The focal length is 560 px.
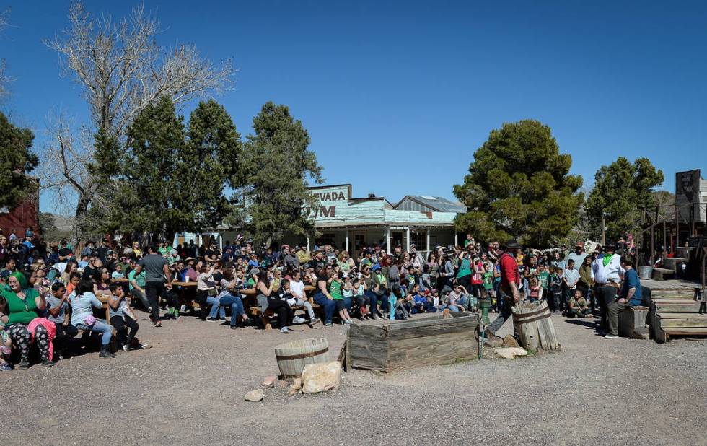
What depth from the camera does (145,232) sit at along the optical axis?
22.9m

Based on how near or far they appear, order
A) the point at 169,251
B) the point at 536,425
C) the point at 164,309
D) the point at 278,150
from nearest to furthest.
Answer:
the point at 536,425, the point at 164,309, the point at 169,251, the point at 278,150

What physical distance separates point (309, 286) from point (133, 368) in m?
5.27

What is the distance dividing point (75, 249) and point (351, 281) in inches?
671

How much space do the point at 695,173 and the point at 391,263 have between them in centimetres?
1553

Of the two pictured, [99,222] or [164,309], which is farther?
[99,222]

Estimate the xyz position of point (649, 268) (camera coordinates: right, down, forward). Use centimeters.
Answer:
(824, 125, 1564)

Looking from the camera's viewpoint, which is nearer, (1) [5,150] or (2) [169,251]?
(2) [169,251]

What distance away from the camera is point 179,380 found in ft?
23.9

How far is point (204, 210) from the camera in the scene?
22.6 metres

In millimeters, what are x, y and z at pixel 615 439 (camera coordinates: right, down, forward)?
(2328, 1924, 4992)

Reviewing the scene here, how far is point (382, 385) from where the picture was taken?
6809 millimetres

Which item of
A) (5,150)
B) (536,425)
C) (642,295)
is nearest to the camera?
(536,425)

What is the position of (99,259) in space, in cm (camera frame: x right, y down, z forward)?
(-668, 96, 1482)

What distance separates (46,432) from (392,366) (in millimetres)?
3957

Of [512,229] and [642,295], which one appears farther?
[512,229]

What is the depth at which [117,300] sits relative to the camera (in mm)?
9062

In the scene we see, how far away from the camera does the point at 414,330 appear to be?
24.8 feet

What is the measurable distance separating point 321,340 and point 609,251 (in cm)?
712

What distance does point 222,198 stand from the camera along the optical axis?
22.8 metres

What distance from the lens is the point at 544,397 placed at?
6.23 meters

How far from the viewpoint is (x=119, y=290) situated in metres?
9.09

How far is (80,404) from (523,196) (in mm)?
27927
